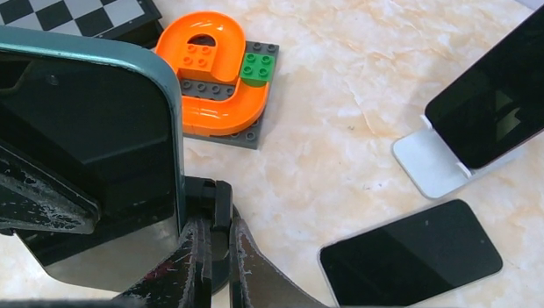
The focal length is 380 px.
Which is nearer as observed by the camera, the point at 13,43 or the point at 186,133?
the point at 13,43

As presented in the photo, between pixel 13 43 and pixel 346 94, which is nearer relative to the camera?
pixel 13 43

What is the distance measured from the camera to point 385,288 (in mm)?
329

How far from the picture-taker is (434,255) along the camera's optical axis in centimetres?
34.2

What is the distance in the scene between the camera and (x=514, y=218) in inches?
14.48

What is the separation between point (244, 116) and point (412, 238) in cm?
19.1

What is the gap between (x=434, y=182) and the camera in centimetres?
37.2

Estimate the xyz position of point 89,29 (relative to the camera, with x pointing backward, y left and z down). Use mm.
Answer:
(-402, 200, -136)

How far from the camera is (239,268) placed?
0.299ft

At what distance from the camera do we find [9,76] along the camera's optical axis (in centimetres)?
8.1

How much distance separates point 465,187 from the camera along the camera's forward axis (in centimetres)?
37.9

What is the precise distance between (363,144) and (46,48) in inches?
13.69

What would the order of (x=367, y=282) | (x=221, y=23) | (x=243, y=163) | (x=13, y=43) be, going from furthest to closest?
(x=221, y=23) > (x=243, y=163) > (x=367, y=282) > (x=13, y=43)

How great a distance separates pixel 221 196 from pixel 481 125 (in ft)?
0.860

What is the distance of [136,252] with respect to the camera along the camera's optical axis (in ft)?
0.492

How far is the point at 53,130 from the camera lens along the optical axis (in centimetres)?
9.4

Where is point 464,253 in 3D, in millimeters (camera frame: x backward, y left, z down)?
(-343, -166, 87)

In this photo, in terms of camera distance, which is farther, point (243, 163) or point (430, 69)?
point (430, 69)

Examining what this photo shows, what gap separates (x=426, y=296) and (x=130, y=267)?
0.264 metres

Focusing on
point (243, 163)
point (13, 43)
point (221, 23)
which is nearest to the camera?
point (13, 43)

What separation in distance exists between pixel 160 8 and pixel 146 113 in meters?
0.429

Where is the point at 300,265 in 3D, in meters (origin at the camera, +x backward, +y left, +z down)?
(-0.341, -0.025, 0.100)

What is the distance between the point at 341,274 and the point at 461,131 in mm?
156
